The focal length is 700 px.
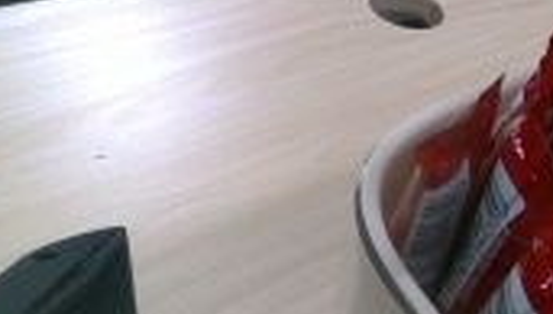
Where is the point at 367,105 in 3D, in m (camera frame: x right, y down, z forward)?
(0.049, -0.027, 0.375)

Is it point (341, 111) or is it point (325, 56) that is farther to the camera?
point (325, 56)

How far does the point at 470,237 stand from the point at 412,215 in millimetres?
16

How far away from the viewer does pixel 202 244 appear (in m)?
0.297

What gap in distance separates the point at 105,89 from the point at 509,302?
0.290 m

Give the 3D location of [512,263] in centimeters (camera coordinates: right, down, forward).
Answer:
(4.2, 1.9, 11.8)

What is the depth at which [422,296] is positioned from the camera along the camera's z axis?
0.384 feet

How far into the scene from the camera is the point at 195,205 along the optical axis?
31.2 centimetres

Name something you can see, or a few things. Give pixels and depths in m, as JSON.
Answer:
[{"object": "bare table", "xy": [24, 114], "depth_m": 0.346}]

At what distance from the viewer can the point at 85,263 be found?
0.085m

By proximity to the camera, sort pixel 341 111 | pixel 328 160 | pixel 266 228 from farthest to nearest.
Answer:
pixel 341 111
pixel 328 160
pixel 266 228

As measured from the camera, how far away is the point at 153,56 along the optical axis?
1.274 ft

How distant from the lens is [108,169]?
32.4cm

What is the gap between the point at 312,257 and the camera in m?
0.296

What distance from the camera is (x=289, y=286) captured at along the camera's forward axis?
0.930 ft

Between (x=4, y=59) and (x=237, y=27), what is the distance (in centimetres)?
12.2

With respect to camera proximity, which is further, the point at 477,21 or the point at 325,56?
the point at 477,21
